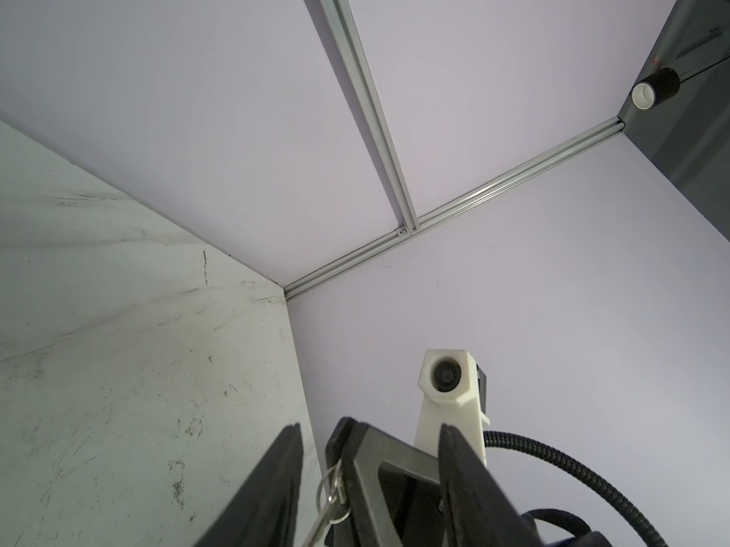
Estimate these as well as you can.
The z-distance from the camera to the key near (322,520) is 4 inches.
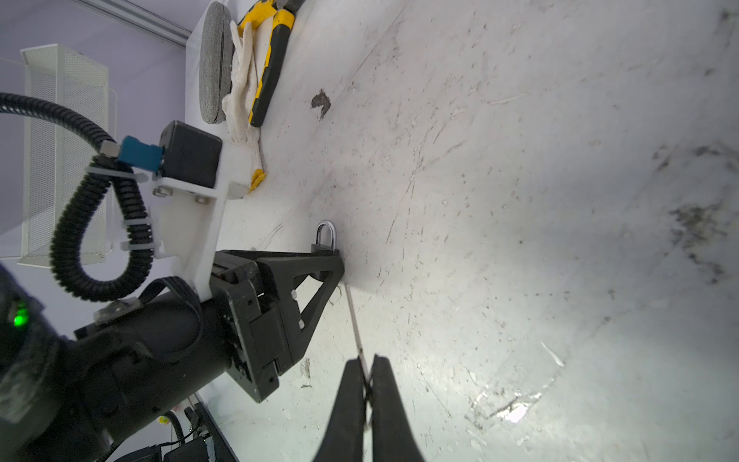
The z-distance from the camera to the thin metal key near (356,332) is 8 inches.
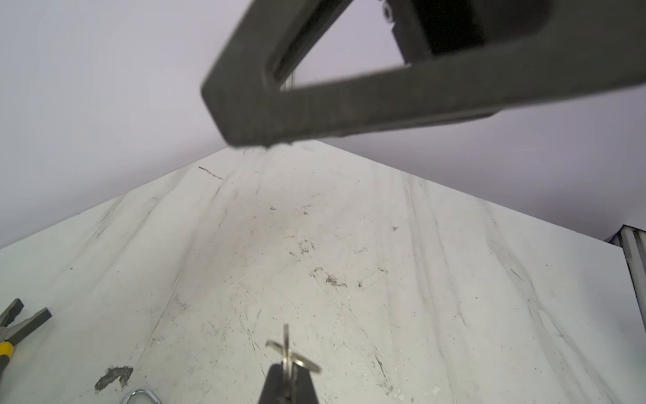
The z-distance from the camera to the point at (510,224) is 21 inches.
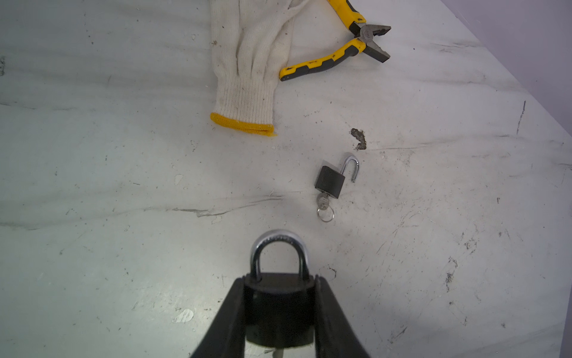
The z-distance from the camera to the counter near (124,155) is 8 inches.
